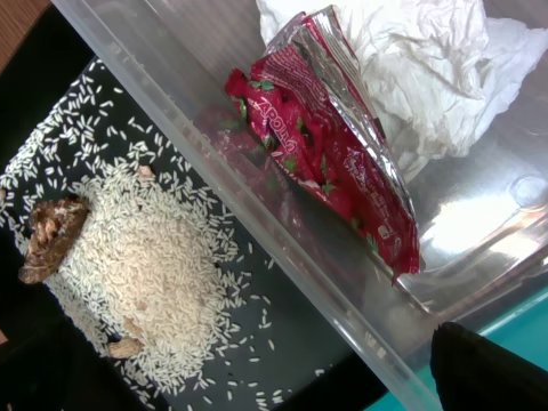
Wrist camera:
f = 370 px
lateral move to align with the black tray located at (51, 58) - 13 centimetres to the left
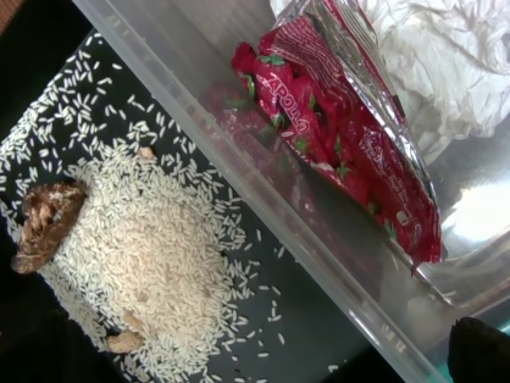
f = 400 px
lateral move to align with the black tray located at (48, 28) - 12 centimetres to the left
